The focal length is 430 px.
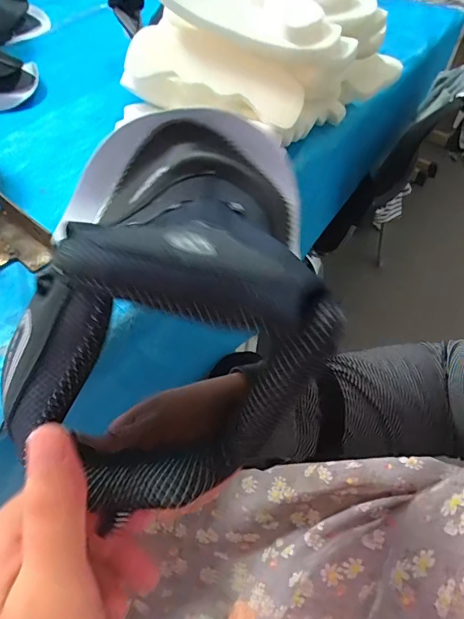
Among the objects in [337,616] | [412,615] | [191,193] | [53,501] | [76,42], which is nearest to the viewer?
[53,501]

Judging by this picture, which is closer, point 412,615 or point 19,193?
point 412,615

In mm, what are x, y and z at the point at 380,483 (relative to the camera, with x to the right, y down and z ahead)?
(162, 189, 467)

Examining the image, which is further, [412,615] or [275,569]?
[275,569]

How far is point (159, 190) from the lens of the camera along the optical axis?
299mm

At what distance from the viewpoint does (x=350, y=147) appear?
0.861m

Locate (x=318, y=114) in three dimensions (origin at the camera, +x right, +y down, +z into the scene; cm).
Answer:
(13.6, -30.6, 67.9)

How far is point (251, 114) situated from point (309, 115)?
0.392 ft

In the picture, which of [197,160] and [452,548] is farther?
[197,160]

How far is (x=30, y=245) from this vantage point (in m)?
0.527

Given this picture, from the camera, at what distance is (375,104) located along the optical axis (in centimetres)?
80.3

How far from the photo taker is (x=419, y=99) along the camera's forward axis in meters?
0.946

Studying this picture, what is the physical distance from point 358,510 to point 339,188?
684 millimetres

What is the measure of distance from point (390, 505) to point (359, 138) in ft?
2.256

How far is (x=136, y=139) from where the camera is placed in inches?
12.85

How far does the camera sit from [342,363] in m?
0.355

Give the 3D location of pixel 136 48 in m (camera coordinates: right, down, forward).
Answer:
(-0.137, -0.376, 0.622)

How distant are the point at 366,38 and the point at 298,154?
19.2 centimetres

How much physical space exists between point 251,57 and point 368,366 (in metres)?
0.445

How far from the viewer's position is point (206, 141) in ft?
1.126

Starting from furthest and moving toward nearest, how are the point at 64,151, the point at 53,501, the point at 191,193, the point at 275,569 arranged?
the point at 64,151, the point at 275,569, the point at 191,193, the point at 53,501

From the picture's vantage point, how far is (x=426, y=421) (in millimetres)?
356

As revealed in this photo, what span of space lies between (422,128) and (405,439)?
772 mm
